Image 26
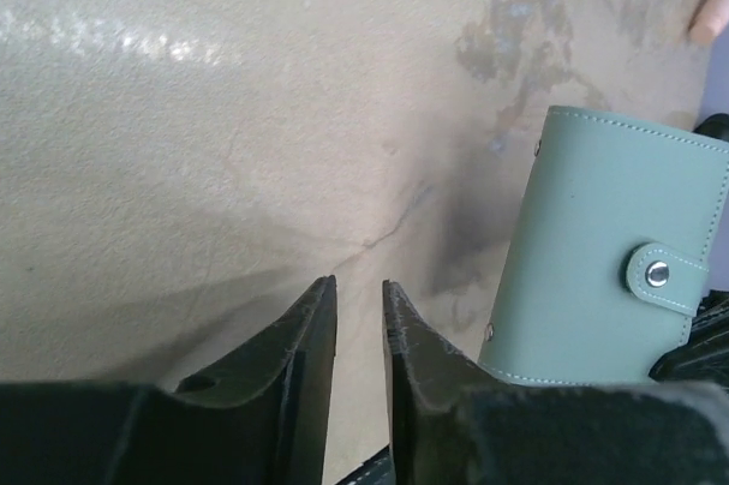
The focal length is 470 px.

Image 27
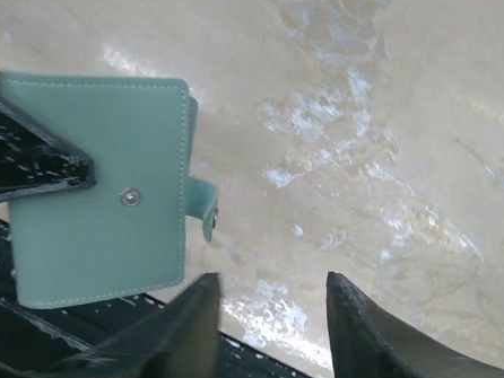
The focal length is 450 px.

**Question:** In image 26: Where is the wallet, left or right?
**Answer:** right

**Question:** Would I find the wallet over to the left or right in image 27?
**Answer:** left

